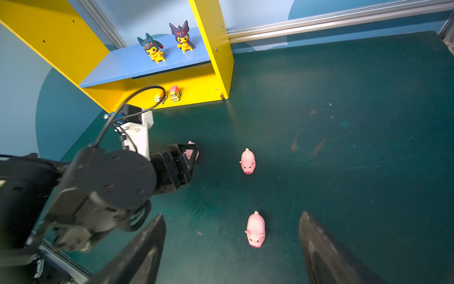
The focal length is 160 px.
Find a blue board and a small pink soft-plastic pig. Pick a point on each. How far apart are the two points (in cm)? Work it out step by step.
Blue board: pixel (126, 62), depth ≈ 54.6 cm
Small pink soft-plastic pig: pixel (254, 232), depth ≈ 27.3 cm
Offset across the image ≈ 54.9 cm
Depth offset = 54.6 − 27.3 = 27.3 cm
Distance = √(offset across the image² + depth offset²) = √(54.9² + 27.3²) = 61.3 cm
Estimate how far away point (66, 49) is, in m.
0.517
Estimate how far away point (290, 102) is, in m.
0.437
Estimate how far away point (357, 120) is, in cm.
35.7
